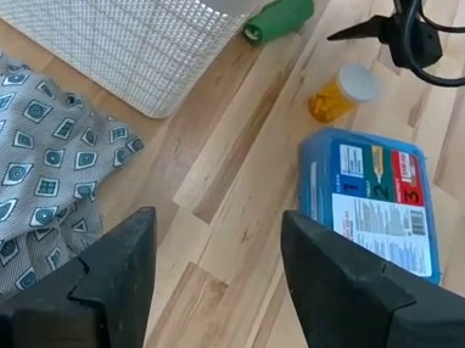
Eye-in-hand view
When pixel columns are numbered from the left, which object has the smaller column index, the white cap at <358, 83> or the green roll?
the green roll

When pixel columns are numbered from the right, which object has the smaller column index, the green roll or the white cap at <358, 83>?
the white cap

